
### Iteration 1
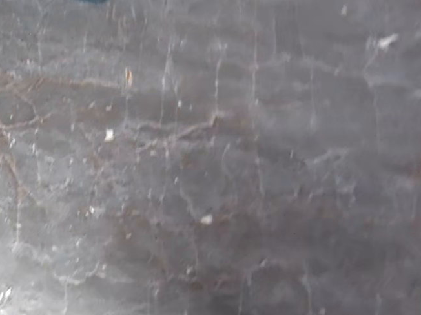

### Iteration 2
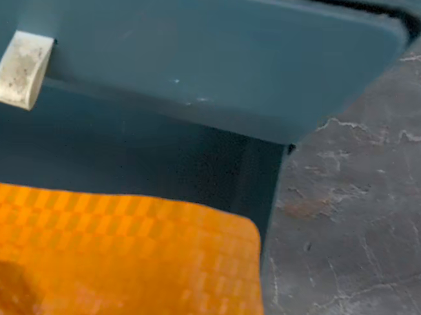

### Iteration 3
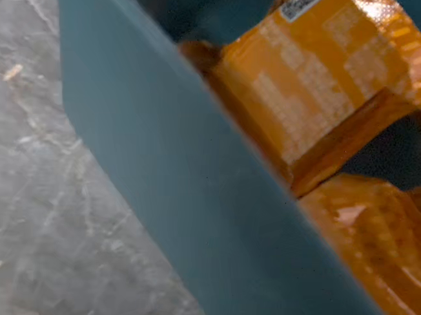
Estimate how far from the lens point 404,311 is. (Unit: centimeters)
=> About 11.3 cm.
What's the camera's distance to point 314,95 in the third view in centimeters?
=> About 12.4 cm.
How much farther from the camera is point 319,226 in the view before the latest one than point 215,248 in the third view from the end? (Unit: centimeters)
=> 6.3 cm.
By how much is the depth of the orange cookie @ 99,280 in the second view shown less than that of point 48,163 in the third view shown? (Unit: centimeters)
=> 3.6 cm.
